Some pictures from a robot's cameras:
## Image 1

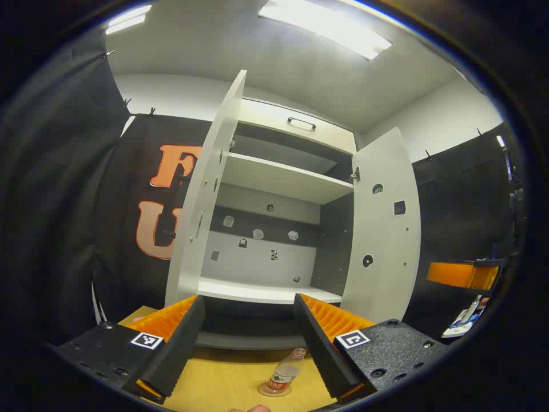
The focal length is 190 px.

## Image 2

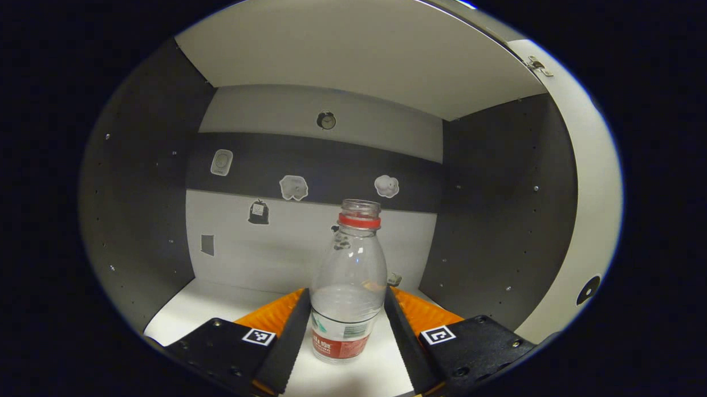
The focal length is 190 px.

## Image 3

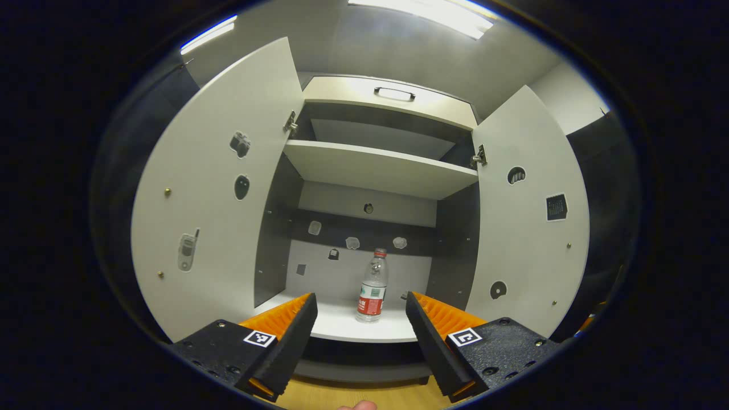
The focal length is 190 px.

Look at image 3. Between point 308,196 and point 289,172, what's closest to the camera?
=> Point 289,172 is closer.
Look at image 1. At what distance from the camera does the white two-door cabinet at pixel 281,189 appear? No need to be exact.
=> I'd say 0.75 metres.
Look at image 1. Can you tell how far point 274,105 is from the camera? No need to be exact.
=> 0.63 metres, roughly.
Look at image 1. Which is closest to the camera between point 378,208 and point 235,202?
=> It looks like point 378,208 is nearer.
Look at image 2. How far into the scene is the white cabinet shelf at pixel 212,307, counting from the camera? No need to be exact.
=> The depth is 0.19 metres.
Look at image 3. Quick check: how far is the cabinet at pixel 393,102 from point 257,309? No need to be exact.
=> That's roughly 0.68 metres.
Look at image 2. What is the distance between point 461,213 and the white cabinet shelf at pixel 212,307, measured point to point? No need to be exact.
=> It comes to 0.49 metres.
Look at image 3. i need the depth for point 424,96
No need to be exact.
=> Roughly 0.42 metres.
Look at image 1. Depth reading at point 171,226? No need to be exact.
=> About 0.78 metres.
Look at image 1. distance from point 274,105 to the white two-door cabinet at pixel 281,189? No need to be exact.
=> Approximately 0.39 metres.
